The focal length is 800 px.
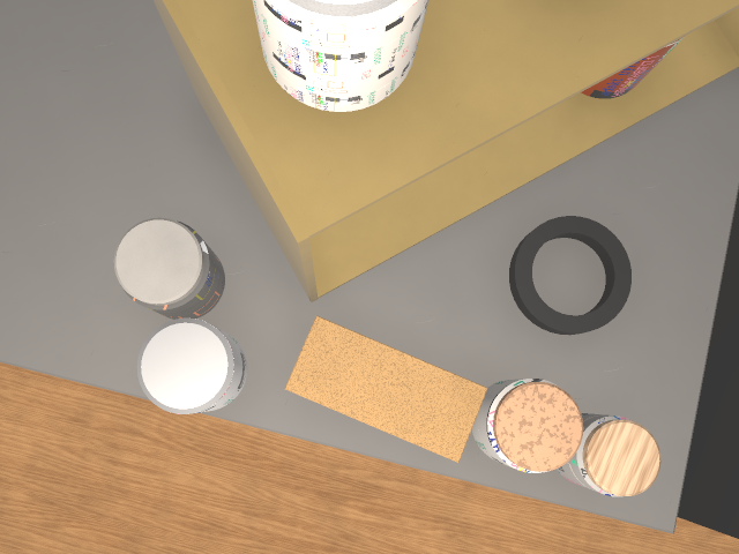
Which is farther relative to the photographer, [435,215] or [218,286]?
[435,215]

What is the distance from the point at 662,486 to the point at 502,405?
209 millimetres

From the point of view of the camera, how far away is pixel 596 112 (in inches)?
30.27

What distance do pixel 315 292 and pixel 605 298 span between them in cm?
26.6

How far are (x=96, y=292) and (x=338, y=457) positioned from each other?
839mm

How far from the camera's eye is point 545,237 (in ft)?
2.400

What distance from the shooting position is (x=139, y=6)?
0.770m

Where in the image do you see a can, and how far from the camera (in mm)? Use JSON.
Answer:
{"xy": [191, 367], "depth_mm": 615}

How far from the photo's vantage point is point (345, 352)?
69.0cm

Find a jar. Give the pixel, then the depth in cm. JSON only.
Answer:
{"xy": [169, 269], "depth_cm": 61.4}

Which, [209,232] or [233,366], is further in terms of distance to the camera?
[209,232]

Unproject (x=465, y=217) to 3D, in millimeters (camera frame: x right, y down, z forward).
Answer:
(91, -56, 755)

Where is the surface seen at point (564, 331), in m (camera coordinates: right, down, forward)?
(0.175, 0.049, 0.720)

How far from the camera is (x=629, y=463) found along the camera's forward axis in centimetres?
62.5

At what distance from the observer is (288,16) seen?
34.9cm

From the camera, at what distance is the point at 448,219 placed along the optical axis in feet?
2.451

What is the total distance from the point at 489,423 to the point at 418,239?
0.616ft

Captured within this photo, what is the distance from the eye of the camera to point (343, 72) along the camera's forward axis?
0.393 m

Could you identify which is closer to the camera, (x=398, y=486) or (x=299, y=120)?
(x=299, y=120)
